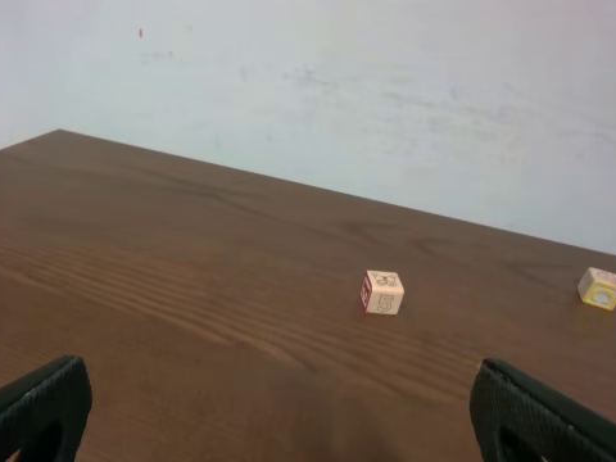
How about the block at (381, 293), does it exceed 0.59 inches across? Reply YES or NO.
YES.
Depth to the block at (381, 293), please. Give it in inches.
14.9 inches.
